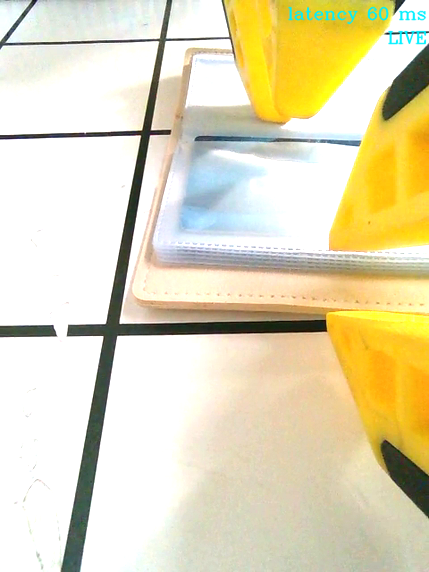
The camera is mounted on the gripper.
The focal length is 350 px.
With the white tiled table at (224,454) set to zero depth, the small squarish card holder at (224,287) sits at 1.0 in.
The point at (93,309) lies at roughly 4.2 in from the camera.
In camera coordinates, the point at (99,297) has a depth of 4.3 in.
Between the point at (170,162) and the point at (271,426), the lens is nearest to the point at (271,426).
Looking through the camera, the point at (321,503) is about 3.0 in away.
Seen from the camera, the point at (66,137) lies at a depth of 6.2 in.
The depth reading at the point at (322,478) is 3.2 in.
